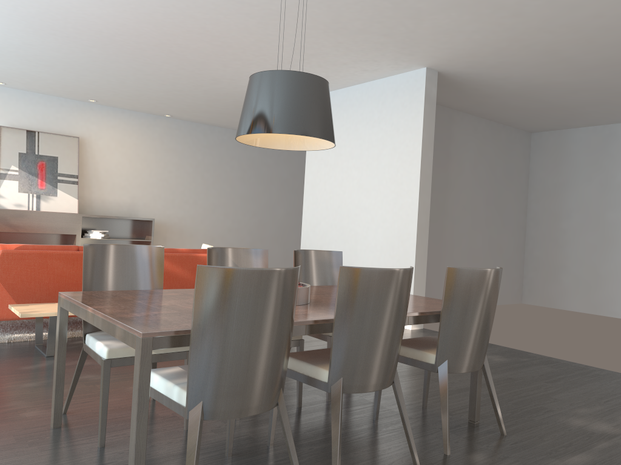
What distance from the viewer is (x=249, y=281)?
1.96m

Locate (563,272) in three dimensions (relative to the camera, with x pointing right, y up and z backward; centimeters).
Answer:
(439, -77, -932)

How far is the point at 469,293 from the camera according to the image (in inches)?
113

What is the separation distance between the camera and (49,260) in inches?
186

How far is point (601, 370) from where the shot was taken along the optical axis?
486 cm

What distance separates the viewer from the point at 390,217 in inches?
266

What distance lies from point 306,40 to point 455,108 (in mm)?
3502

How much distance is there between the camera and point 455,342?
114 inches

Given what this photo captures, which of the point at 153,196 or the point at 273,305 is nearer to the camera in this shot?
the point at 273,305

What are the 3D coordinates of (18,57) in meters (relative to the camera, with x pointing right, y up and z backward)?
(-3.81, 2.22, -7.02)

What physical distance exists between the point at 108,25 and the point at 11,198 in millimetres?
4203

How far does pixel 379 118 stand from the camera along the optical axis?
6989 mm

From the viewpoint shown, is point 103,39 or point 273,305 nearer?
point 273,305

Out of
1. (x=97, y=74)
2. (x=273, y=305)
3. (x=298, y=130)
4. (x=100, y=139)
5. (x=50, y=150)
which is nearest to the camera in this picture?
(x=273, y=305)

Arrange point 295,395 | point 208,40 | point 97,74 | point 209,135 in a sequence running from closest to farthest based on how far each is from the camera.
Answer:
point 295,395
point 208,40
point 97,74
point 209,135

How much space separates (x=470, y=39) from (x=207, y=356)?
15.3 feet

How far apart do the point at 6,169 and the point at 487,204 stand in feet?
25.8

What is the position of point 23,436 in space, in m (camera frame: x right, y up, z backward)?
(-1.44, -1.05, -2.70)

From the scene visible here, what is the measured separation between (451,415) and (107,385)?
6.81ft

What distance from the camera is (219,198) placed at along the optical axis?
1120 cm

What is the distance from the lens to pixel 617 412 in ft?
12.0

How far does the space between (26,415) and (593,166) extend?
8.97m

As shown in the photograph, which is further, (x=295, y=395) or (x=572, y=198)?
(x=572, y=198)
